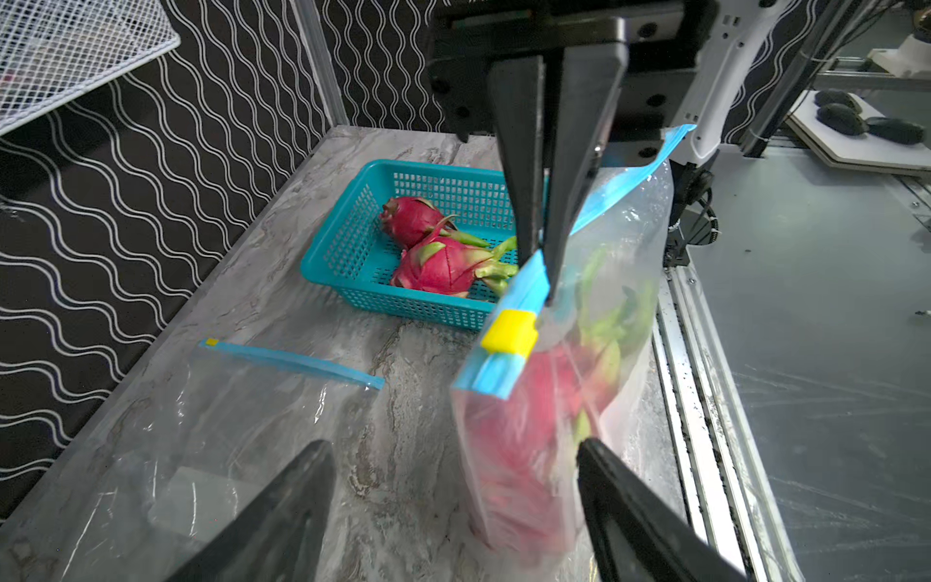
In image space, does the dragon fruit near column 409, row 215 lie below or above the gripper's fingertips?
Above.
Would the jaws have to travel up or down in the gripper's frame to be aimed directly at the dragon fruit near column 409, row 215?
Down.
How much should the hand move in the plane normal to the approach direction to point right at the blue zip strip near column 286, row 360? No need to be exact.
Left: 24 centimetres, down: 22 centimetres.
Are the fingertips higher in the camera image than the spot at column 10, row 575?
Yes.
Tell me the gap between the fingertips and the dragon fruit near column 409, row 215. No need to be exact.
45 centimetres.
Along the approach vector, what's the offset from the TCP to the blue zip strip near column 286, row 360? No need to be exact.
29 centimetres.
